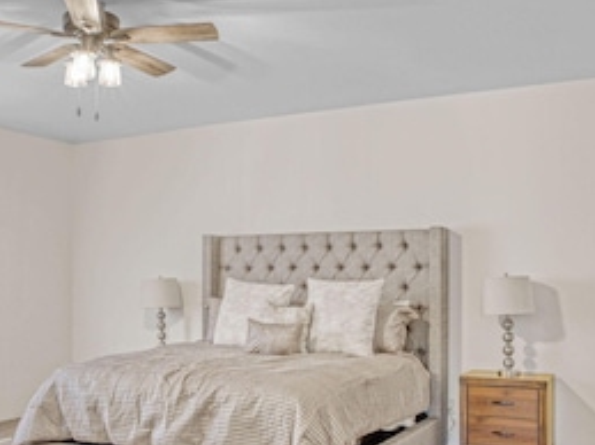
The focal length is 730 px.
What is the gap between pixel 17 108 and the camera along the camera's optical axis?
544cm

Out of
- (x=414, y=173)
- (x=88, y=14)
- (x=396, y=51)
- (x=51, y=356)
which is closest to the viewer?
(x=88, y=14)

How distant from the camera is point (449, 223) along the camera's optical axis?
5.26 meters

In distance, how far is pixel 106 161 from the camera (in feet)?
21.9

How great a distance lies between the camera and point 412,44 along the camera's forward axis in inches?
164

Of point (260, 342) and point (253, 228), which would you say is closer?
point (260, 342)

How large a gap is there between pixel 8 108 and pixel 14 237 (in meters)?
1.26

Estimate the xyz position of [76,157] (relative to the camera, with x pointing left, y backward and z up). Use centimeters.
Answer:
(210, -685, 61)

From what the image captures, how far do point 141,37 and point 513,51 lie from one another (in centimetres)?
219

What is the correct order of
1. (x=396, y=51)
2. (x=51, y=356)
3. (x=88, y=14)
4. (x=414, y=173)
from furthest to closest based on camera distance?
(x=51, y=356) → (x=414, y=173) → (x=396, y=51) → (x=88, y=14)

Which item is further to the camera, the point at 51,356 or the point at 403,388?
the point at 51,356

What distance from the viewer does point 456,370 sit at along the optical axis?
16.8 ft

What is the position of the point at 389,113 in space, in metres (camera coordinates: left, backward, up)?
(-0.66, -5.50, 0.79)

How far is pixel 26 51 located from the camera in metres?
4.11

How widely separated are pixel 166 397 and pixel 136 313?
2.78 m

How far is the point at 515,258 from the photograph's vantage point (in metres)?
5.04

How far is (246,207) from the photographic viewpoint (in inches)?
236

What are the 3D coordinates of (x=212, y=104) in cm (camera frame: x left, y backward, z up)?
(63, -540, 85)

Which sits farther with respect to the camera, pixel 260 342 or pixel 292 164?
pixel 292 164

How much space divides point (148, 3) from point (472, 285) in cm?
295

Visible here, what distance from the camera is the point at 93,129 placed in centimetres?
624

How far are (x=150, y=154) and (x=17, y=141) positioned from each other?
1.15 m

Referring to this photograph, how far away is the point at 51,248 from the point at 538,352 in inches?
167
